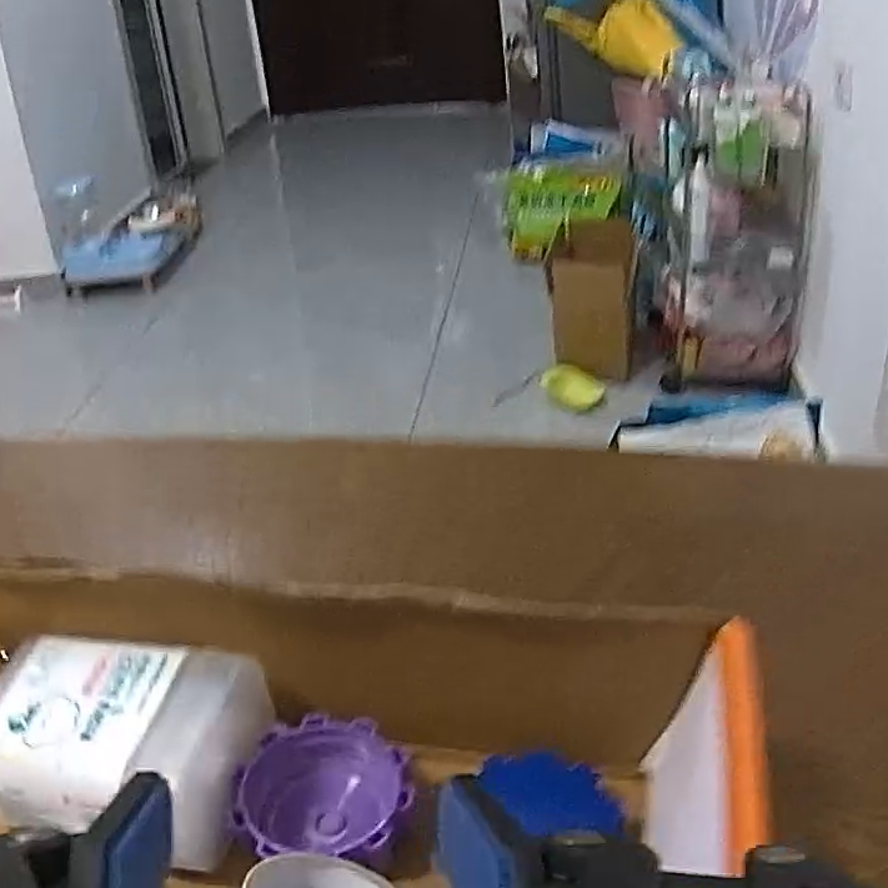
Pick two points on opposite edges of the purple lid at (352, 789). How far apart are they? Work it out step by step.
Actual size ≈ 5.2 cm
Edges: (238, 782), (414, 794)
Size in pixels = √((414 − 238)² + (794 − 782)²) = 176 px
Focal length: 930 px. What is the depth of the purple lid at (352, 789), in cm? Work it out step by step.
Distance from the camera = focal length × actual size ÷ size in pixels = 930 × 5.2 ÷ 176 = 27.5 cm
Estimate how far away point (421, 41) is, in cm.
390.2
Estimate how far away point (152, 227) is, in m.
2.79
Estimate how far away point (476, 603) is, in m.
0.25
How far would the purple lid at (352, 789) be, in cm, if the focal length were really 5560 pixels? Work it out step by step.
Distance from the camera = focal length × actual size ÷ size in pixels = 5560 × 5.2 ÷ 176 = 164.3 cm
